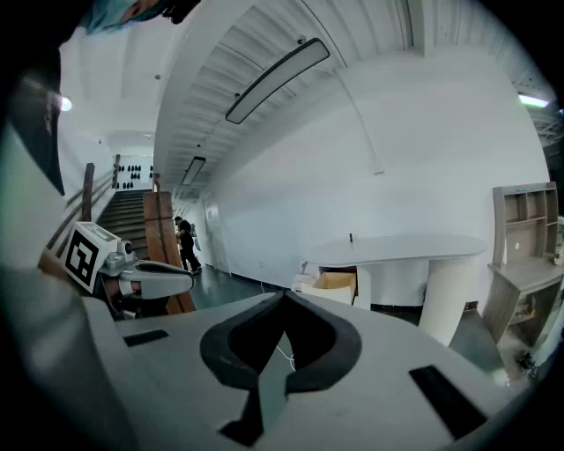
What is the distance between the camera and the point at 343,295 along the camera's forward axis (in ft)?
1.72

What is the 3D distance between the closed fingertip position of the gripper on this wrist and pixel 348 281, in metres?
0.84

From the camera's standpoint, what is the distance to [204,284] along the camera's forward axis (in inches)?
101.50

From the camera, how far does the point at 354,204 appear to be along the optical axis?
3.597ft

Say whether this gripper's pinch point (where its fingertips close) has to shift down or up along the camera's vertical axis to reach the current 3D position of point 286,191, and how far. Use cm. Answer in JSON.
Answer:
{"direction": "up", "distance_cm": 45.3}

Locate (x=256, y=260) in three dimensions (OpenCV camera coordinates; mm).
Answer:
(-446, 598, 2161)

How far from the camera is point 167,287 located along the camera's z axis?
0.14 m

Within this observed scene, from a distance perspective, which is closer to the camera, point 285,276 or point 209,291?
point 285,276

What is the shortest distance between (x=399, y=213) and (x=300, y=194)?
0.97 metres

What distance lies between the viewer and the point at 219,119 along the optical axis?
4.948 feet

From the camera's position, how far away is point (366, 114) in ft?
2.90

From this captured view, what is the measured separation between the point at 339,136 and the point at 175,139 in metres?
2.41

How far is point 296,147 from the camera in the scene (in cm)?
140.4

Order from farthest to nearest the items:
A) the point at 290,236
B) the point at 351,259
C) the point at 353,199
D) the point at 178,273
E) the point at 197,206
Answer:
the point at 197,206
the point at 290,236
the point at 353,199
the point at 351,259
the point at 178,273

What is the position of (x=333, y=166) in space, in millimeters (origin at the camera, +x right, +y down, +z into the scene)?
(490, -556, 1173)

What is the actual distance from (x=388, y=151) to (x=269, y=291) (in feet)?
7.50

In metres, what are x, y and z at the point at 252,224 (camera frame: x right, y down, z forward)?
(-0.483, -0.008, 2.099)

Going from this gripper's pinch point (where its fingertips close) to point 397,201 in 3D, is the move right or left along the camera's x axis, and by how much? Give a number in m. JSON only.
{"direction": "right", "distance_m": 0.924}

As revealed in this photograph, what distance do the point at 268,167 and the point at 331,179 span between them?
0.91m

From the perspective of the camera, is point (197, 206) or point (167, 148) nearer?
point (167, 148)

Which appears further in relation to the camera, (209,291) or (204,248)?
(204,248)

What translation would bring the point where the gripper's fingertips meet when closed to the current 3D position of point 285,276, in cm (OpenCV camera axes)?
(5.3, 65.1, 163.8)

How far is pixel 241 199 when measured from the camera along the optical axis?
2.22 metres

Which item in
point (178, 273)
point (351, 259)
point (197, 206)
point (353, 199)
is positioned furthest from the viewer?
point (197, 206)

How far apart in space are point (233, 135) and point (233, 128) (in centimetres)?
18.3

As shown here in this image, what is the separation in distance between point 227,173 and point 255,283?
219.6 cm

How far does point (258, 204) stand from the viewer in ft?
6.37
